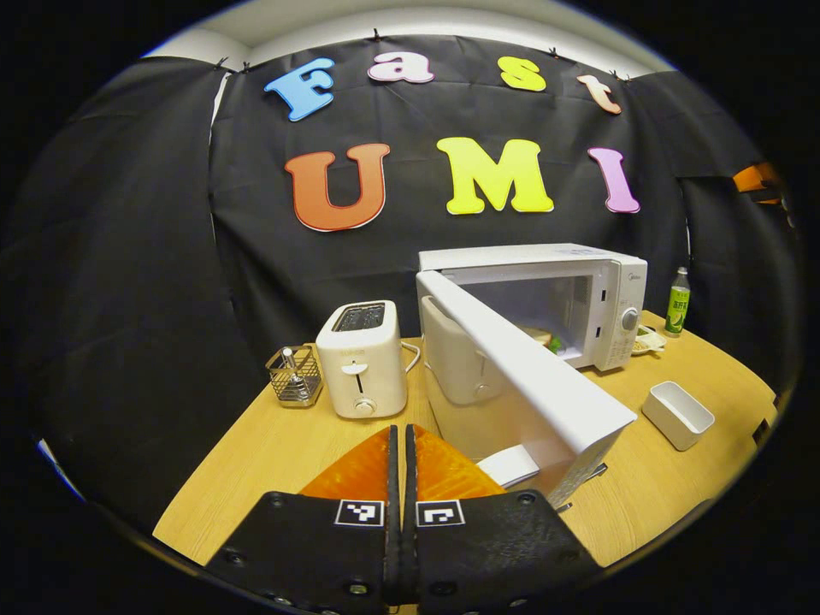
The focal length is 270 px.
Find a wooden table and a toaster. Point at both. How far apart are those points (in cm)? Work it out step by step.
Wooden table: at (266, 453), depth ~ 30.6 cm
Toaster: at (362, 358), depth ~ 35.6 cm
Offset in the image plane ~ 21.6 cm
Depth offset = 35.6 - 30.6 = 5.0 cm
Straight-line distance = sqrt(offset in the image plane**2 + depth offset**2) = sqrt(21.6**2 + 5.0**2) = 22.2 cm
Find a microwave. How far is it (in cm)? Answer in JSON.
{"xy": [548, 299], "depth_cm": 53.2}
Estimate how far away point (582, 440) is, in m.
0.07
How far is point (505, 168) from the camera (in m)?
0.67
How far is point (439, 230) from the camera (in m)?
0.72
